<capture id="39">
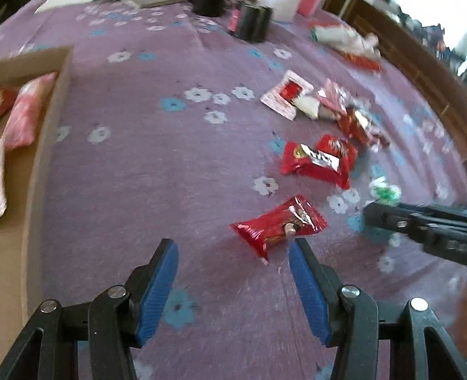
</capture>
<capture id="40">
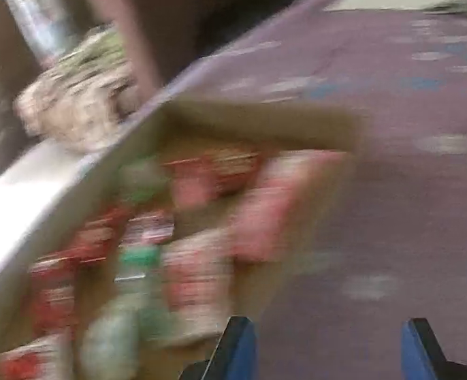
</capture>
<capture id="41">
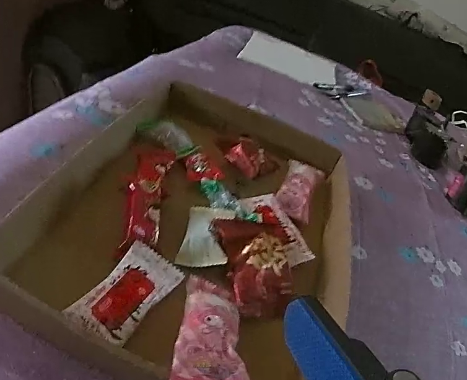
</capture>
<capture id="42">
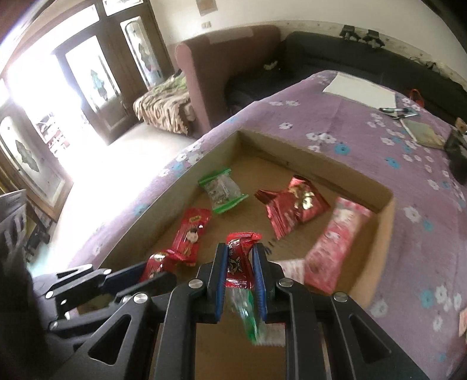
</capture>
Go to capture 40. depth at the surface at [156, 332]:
22.0 cm
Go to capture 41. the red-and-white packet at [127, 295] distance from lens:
20.5 cm
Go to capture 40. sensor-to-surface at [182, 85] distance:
46.1 cm
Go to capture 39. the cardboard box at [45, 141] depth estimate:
12.9 cm
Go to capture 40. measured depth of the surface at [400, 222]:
22.7 cm
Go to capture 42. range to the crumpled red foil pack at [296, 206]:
15.7 cm
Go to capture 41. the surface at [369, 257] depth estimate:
33.9 cm
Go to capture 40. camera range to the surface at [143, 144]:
37.0 cm
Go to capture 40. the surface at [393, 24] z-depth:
43.4 cm
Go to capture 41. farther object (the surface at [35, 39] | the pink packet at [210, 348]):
the surface at [35, 39]
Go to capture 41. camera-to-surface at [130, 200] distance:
25.0 cm
